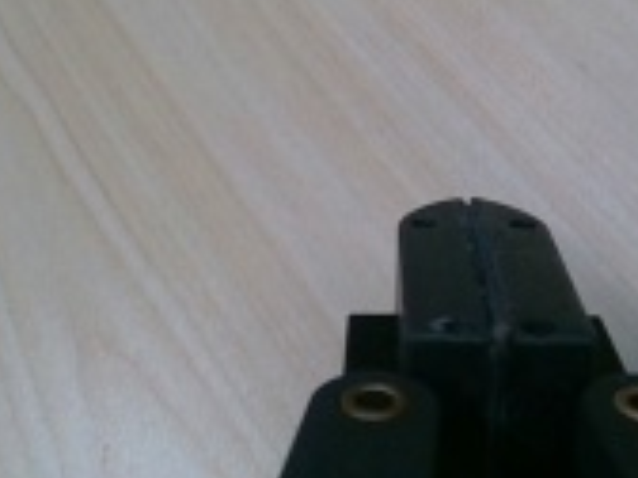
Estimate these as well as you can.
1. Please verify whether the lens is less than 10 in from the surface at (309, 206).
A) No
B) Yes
B)
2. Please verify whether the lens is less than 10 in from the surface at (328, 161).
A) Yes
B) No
A)
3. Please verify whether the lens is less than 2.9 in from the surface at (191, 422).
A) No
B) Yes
A)
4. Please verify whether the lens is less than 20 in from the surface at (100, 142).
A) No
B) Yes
B)
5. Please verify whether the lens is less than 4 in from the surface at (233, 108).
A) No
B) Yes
A)
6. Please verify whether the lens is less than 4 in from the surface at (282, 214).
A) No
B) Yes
A)
